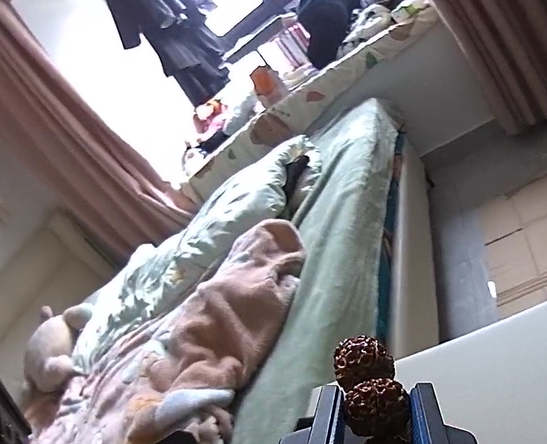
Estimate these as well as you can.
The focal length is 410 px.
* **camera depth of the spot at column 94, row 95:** 2.14 m.
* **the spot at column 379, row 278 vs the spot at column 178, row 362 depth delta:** 0.18 m.
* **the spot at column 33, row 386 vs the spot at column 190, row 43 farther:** The spot at column 190, row 43.
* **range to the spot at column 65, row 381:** 1.32 m.
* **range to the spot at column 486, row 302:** 0.92 m.
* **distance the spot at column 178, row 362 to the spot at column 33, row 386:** 1.33 m.
